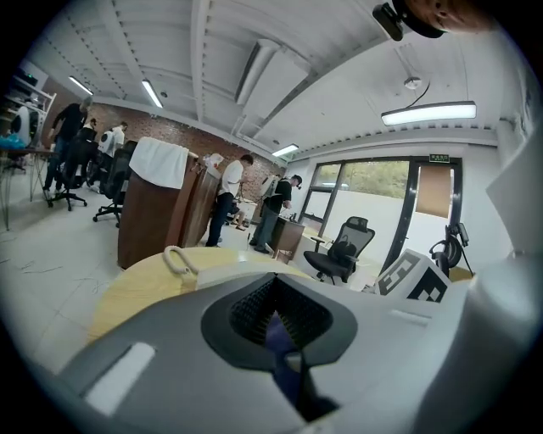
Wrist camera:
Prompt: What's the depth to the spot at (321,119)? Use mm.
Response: Around 2120 mm

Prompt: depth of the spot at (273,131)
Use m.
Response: Around 3.172 m

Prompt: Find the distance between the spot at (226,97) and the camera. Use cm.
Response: Around 216.3 cm

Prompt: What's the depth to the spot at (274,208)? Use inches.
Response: Around 85.7 in

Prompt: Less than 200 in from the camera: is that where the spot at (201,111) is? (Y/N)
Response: Y

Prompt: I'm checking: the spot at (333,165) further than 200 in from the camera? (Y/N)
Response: N

